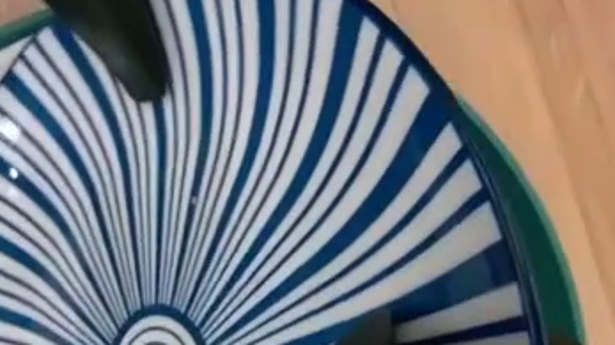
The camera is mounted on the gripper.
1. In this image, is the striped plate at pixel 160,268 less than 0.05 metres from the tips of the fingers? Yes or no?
no
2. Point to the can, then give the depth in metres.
no can visible
